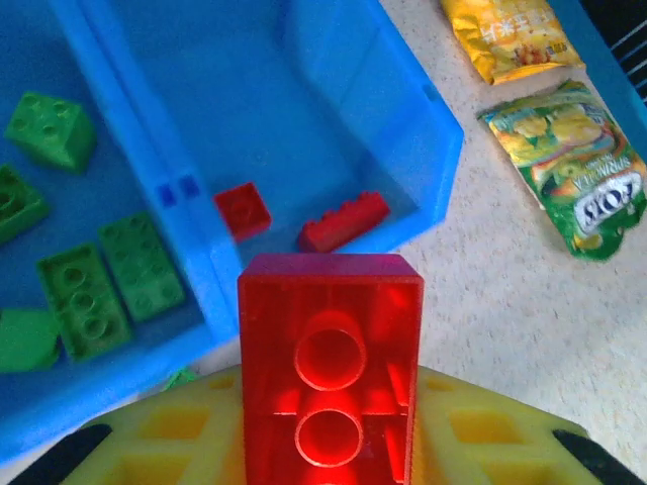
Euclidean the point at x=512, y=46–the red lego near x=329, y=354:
16.9 in
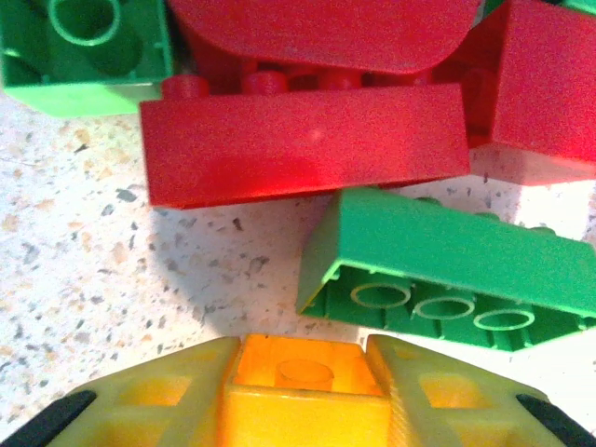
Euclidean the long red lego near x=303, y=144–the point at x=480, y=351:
3.4 in
